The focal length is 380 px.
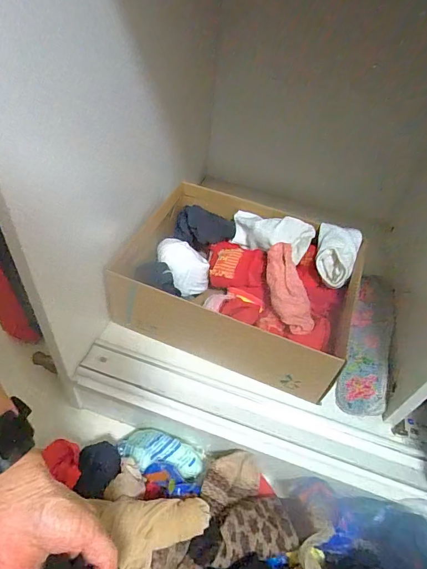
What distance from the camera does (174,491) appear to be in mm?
476

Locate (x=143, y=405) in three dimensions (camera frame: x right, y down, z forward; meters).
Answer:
(-0.094, 0.163, 0.510)

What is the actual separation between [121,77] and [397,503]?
66.3 centimetres

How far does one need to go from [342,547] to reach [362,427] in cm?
14.6

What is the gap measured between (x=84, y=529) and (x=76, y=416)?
1.047ft

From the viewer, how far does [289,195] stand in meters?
0.930

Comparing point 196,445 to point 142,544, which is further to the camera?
point 196,445

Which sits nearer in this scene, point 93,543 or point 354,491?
point 93,543

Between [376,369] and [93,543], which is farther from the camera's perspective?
[376,369]

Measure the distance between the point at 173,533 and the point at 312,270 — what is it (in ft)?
1.365

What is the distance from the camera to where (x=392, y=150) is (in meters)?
0.732

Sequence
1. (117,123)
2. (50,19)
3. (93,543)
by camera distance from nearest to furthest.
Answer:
(93,543) < (50,19) < (117,123)

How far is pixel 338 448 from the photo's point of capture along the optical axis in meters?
0.498

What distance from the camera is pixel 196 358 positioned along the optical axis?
22.20 inches

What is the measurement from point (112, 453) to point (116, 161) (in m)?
0.514

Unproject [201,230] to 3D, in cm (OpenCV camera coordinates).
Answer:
(-2.1, -9.6, 67.3)

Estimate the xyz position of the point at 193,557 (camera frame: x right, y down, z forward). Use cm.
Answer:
(-2.3, 31.2, 43.2)

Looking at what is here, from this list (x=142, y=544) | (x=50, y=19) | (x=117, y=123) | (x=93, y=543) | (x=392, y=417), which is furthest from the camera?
(x=117, y=123)

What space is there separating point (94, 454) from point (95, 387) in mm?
86

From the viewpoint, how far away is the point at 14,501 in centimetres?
28.9

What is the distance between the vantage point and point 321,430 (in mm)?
510

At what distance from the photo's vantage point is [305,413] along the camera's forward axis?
1.716 feet

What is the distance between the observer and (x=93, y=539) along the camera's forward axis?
29.2 cm
